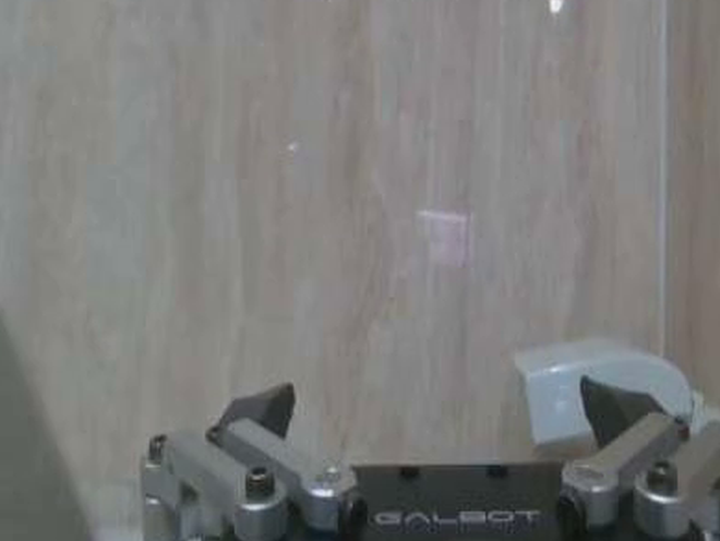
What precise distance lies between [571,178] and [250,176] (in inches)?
10.78

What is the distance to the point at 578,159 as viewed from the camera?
0.484 metres

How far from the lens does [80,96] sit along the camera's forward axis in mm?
549

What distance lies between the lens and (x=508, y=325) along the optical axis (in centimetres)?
47.5

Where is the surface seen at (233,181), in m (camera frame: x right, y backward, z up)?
(-0.107, -0.522, 0.057)

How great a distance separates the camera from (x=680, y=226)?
46.5 centimetres

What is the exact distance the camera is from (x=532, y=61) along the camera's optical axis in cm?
50.0

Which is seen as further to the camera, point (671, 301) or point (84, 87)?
point (84, 87)

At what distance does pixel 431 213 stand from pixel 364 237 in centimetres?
5.8

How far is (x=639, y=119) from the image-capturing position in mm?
480

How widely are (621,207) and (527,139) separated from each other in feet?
0.291

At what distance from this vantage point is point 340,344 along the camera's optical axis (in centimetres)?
49.1

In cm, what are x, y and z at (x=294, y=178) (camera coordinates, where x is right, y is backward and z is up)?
(-5.5, -51.6, 5.9)

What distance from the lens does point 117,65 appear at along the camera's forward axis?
55.0 centimetres

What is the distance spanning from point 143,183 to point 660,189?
0.440 meters

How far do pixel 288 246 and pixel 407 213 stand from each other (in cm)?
10.1

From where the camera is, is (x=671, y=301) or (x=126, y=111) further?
(x=126, y=111)

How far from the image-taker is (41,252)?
0.531 m

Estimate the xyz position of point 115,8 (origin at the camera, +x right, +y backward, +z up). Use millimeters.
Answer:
(-223, -559, 181)

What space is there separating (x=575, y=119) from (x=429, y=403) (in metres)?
0.218
